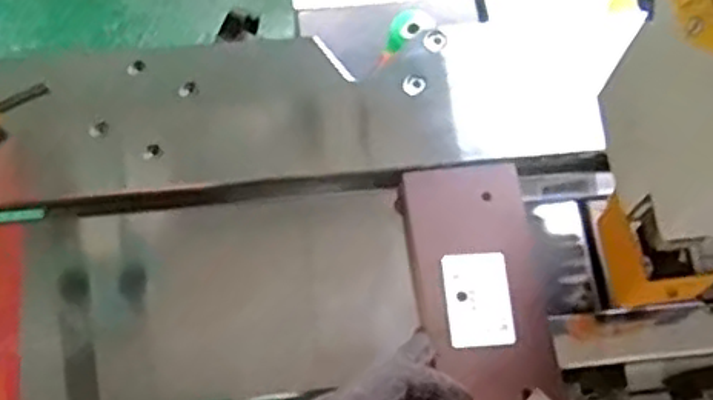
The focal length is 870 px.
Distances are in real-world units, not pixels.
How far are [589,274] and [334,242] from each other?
1.965 m

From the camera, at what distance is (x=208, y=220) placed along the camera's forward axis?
8.127ft

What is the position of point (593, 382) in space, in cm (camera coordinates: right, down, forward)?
(18.3, 14.1, 67.0)

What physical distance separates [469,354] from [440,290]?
46 millimetres

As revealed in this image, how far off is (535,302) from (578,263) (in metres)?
0.048

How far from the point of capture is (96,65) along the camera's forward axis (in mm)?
601

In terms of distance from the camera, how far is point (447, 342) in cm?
54.9

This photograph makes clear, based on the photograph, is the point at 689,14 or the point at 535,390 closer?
the point at 689,14

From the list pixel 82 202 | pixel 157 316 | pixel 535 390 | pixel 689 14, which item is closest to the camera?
pixel 689 14

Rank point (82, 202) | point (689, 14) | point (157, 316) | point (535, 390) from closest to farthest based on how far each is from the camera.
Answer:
1. point (689, 14)
2. point (535, 390)
3. point (82, 202)
4. point (157, 316)

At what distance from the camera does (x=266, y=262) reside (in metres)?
2.533

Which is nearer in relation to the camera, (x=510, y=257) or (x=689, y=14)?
(x=689, y=14)

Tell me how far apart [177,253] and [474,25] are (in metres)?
1.669

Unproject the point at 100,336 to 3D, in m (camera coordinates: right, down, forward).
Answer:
(-0.755, 0.402, 2.547)

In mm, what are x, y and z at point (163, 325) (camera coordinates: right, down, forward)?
(-573, 372, 2563)

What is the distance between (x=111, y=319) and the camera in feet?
8.313

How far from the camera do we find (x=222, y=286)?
8.301ft

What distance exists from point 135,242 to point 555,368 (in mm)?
2102

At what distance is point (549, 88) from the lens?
3.349ft

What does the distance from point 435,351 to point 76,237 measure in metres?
2.076

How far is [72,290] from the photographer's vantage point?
2.520 meters

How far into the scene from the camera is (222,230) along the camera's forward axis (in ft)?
8.190

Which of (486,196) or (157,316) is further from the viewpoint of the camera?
(157,316)
